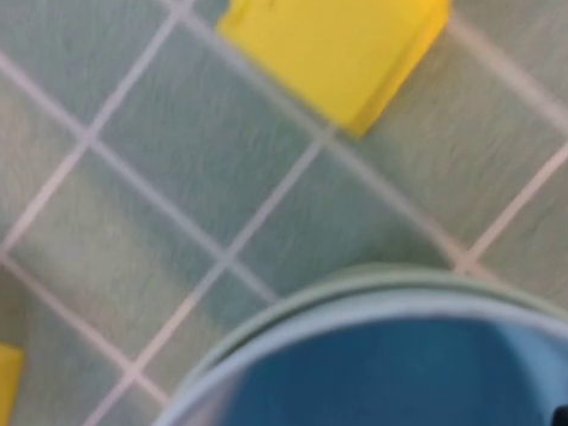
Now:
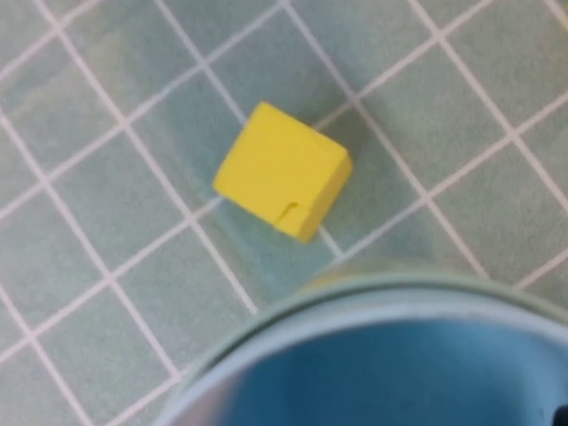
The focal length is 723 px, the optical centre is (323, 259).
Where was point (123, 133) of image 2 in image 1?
out of view
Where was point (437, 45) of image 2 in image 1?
[89, 150]
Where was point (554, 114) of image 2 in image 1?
[273, 216]
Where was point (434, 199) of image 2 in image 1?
[143, 372]
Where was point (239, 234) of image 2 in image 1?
out of view
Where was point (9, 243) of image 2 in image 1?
out of view
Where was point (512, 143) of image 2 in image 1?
[227, 269]
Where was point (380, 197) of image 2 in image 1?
[71, 382]
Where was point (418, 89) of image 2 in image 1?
[80, 220]
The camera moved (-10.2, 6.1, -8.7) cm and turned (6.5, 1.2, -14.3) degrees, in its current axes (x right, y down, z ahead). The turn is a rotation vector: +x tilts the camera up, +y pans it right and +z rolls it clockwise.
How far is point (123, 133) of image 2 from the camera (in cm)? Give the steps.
Same point in image 1: out of view, so can't triangulate
Depth ≈ 28.8 cm
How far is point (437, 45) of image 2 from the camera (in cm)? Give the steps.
Same point in image 1: (89, 150)
Lens distortion: small
Without the rotation = (89, 150) rotated by (-6.5, -1.2, 14.3) degrees = (100, 176)
Parallax in x = 100 − 437 = -337 px
Pixels from centre = 100 − 323 = -223 px
Depth = (focal length × move right − pixels from centre × move ahead) ÷ parallax = (723 × (-10.2) − (-223) × (-8.7)) ÷ (-337) = (-7374.6 − 1940.1) ÷ (-337) = -9314.7 ÷ (-337) = 27.6 cm
